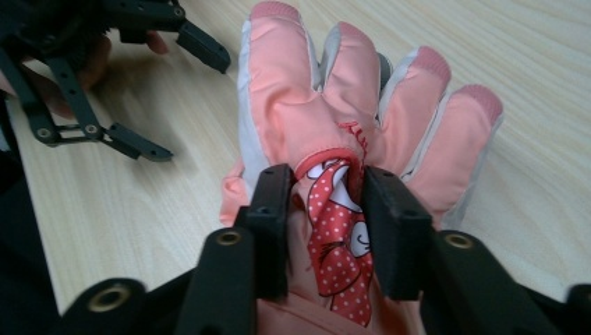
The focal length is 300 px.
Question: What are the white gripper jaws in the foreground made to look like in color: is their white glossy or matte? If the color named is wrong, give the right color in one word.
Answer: Black

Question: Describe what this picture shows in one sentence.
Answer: Black gripper jaws are holding a padded pink glove with a red, white-dotted patterned section above a light wood-grain surface, with another black mechanical gripper at the upper left.

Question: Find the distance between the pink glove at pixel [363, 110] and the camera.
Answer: 11.9 centimeters or so.

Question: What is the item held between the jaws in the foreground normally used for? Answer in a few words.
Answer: Keeping a hand warm

